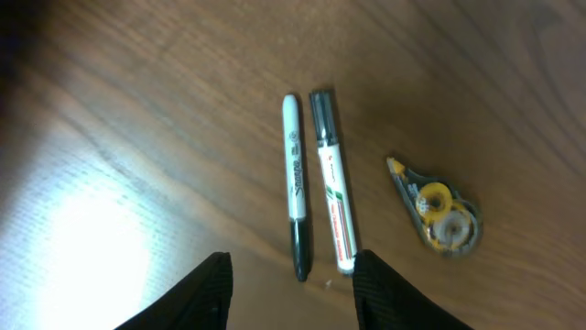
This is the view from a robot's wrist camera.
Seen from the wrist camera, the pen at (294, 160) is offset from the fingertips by 0.2 cm to the right.
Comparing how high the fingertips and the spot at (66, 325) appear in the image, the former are higher.
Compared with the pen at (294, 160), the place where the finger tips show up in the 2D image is lower.
